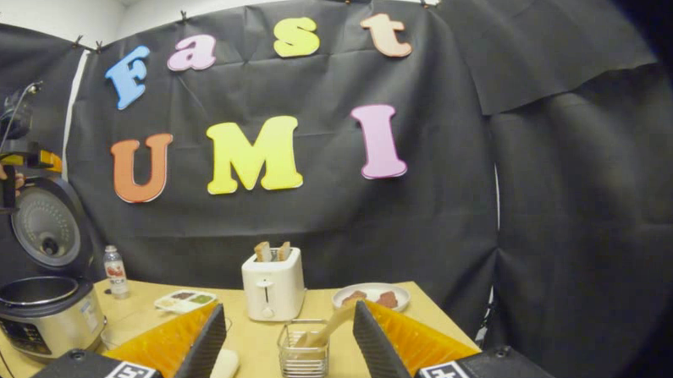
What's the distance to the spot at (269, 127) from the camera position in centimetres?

97.2

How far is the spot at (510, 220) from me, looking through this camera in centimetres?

86.1

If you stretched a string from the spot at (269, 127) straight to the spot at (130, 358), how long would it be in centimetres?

98.7

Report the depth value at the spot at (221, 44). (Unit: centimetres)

96.6

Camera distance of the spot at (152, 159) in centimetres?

90.1

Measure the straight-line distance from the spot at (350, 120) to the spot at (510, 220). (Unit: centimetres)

73.8

